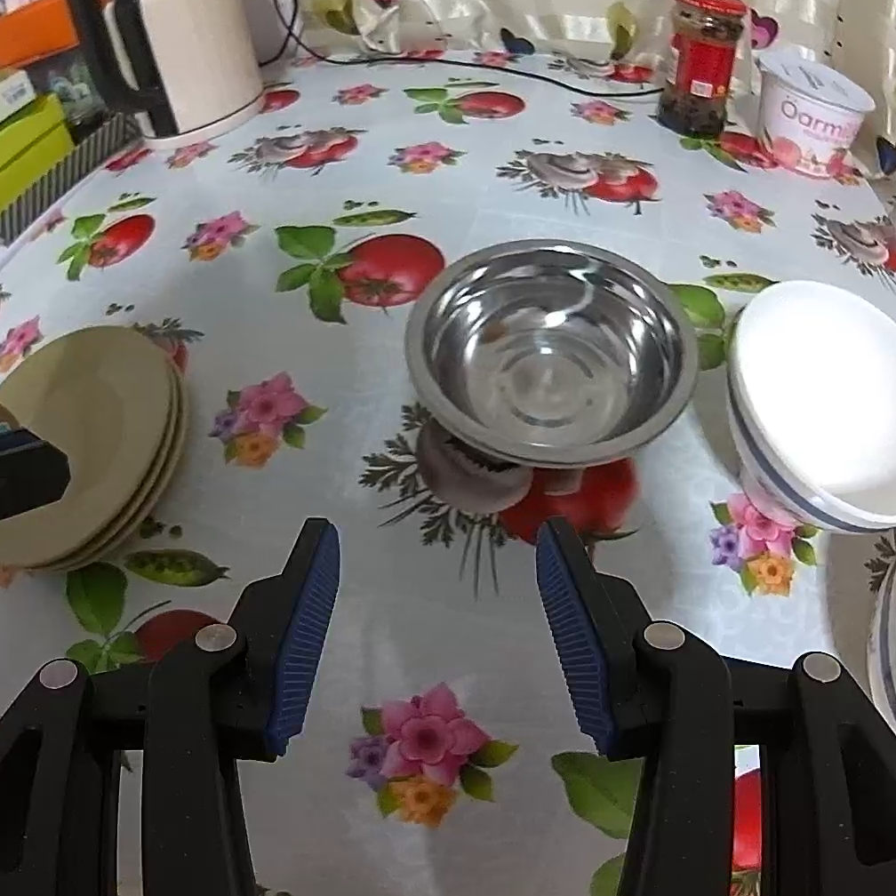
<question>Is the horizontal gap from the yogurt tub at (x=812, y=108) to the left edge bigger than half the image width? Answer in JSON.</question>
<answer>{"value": "yes"}</answer>
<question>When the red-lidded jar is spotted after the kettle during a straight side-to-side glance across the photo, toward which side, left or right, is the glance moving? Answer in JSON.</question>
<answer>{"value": "right"}</answer>
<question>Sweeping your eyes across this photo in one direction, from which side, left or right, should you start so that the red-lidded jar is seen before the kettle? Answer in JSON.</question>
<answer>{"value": "right"}</answer>
